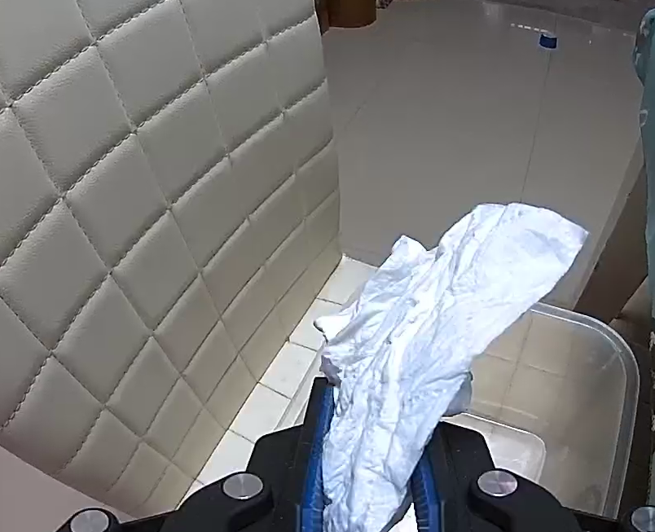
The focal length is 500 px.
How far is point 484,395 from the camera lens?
0.46 meters

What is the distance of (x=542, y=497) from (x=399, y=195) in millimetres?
1288

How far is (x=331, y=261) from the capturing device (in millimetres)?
581

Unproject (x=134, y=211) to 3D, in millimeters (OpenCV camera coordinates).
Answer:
(-123, -34, 299)

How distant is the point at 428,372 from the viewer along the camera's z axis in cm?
8.7

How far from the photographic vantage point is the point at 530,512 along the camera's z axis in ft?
0.22

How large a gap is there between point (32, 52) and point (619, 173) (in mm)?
1523

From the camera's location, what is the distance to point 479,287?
0.09 meters

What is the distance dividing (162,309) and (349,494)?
29.5cm

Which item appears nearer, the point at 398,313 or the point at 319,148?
the point at 398,313

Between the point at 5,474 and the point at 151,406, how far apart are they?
2.979 ft

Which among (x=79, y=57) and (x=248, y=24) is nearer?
(x=79, y=57)

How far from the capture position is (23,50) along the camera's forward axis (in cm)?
20.2

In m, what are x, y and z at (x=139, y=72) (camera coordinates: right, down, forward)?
(-0.114, -0.114, 0.269)

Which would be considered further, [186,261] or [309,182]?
[309,182]

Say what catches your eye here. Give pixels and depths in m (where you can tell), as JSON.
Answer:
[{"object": "clear plastic bin", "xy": [595, 362]}, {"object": "crumpled white tissue", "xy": [433, 329], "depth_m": 0.091}]

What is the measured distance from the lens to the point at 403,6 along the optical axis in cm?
217.4

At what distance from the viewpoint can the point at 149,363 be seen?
1.136 ft
